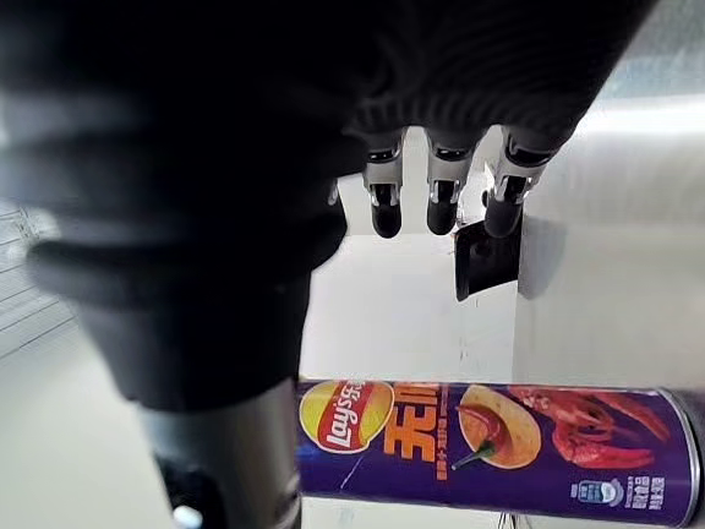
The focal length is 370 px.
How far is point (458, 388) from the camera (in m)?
0.167
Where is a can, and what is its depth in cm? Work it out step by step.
Pixel: (600, 453)
Endpoints: (495, 510), (500, 384)
Size in the image = √((500 - 495)² + (510 - 384)²) = 126 px
Physical size ≈ 5.2 cm
Distance from the camera = focal length · physical size / size in the image = 370 · 5.2 / 126 = 15.3 cm
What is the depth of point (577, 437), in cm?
15.2
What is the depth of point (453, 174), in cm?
15.8
